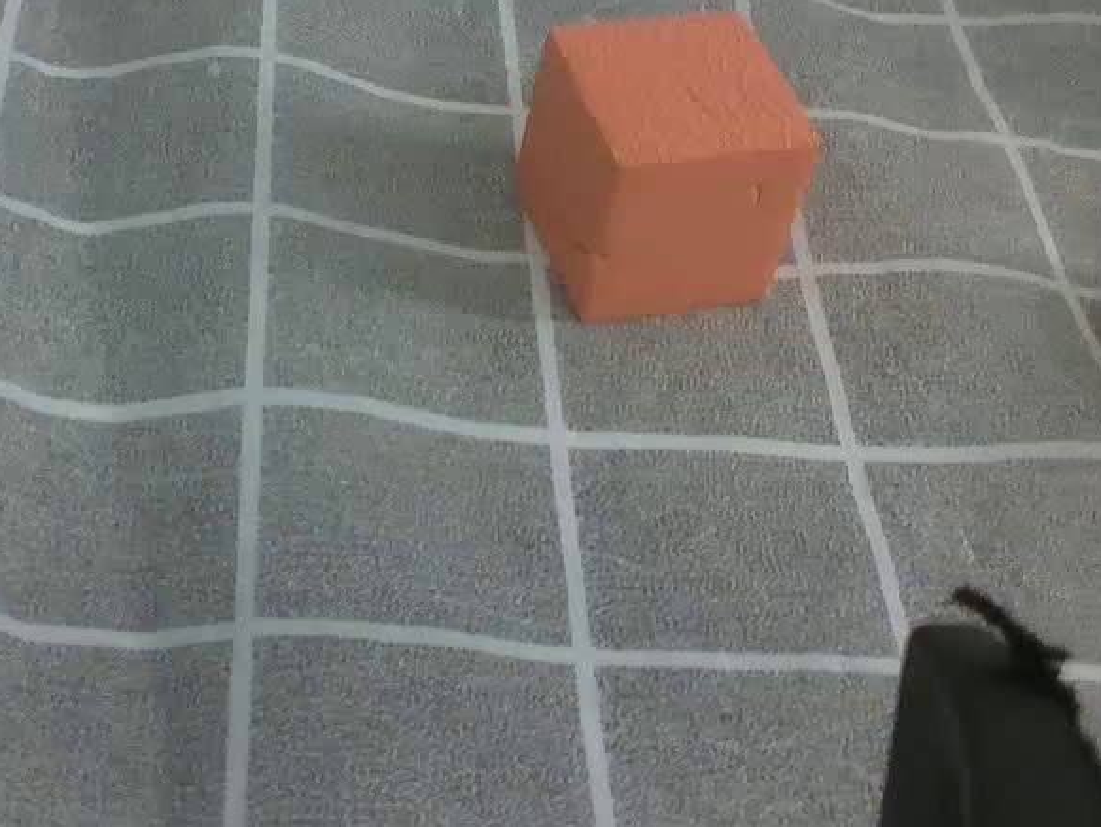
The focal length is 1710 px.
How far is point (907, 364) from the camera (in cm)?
28.8
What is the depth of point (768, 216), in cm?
27.8
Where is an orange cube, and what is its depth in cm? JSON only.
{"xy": [670, 140], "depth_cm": 26.7}
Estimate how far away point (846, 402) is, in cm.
28.1
